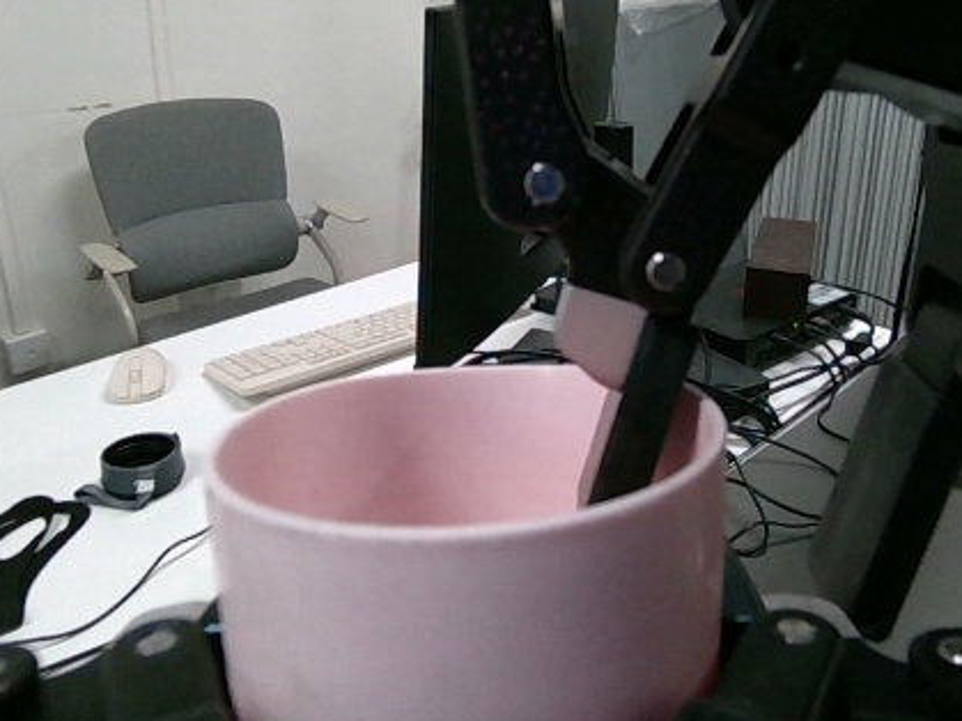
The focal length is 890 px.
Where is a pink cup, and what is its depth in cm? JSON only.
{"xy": [448, 625], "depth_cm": 8.7}
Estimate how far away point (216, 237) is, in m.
2.06
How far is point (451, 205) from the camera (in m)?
0.75
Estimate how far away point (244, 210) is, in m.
2.13
